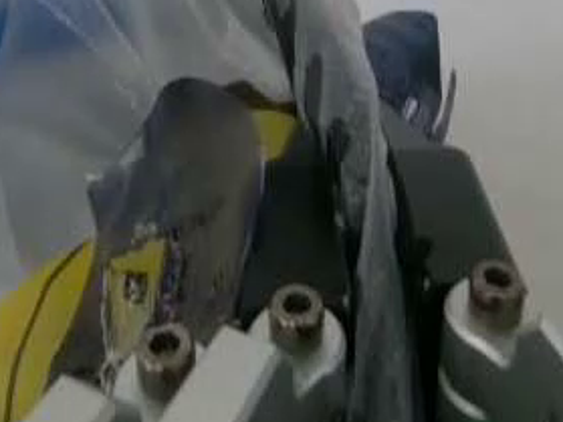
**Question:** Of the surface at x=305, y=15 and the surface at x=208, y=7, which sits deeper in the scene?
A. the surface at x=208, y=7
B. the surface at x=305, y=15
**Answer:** A

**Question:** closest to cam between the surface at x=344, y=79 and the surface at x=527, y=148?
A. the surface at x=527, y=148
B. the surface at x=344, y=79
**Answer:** B

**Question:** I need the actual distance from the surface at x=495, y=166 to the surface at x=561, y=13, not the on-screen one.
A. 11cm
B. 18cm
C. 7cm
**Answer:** C

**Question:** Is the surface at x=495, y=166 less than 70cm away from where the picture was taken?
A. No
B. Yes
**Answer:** B

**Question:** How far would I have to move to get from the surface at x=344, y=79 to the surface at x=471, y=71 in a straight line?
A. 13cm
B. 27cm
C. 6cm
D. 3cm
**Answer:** B

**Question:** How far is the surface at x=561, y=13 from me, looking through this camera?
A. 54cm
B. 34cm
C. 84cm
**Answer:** B

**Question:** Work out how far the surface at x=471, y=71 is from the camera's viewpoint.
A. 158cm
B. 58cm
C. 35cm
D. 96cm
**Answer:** C

